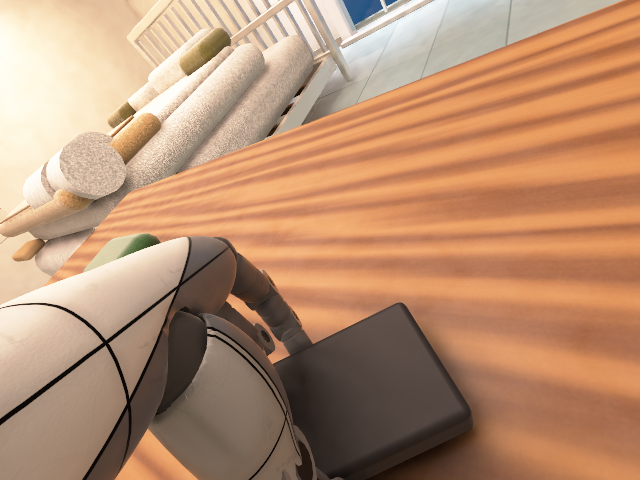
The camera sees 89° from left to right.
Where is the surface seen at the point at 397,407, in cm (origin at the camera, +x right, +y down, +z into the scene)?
(3.4, 7.4, 14.5)

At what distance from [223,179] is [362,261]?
381mm

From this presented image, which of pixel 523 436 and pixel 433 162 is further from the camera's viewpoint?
pixel 433 162

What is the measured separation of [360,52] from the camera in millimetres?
3216

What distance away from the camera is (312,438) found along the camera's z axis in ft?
0.490

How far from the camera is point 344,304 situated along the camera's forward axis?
9.31 inches

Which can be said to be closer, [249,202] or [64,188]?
[249,202]

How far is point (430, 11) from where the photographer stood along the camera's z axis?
287.3 centimetres

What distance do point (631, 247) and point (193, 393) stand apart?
0.202 meters

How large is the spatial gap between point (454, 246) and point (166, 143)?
1743 mm

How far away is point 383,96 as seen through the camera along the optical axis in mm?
422

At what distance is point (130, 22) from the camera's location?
432.1cm

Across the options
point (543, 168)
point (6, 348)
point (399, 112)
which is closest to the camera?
point (6, 348)

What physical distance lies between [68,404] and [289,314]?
142 mm

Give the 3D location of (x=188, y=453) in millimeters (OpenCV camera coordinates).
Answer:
(-31, 51, 78)

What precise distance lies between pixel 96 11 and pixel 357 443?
555.9 cm

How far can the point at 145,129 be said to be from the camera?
161.4 cm

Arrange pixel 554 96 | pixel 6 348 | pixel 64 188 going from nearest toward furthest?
pixel 6 348 < pixel 554 96 < pixel 64 188

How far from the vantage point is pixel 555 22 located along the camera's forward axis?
1.725m

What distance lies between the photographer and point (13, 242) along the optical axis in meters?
3.292

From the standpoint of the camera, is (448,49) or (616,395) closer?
(616,395)

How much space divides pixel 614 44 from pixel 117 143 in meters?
1.752

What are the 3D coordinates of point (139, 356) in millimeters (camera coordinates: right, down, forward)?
(-35, 23, 64)
